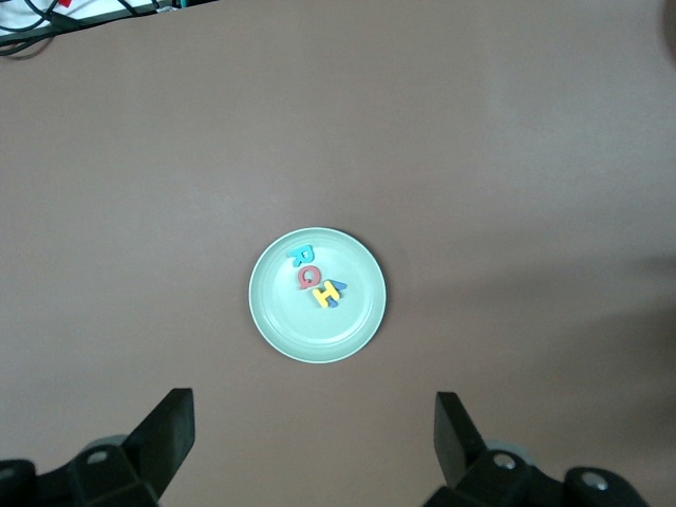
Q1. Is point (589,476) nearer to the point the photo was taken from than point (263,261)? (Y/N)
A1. Y

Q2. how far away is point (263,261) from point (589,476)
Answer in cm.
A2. 53.2 cm

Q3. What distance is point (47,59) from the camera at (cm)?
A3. 60.8 cm

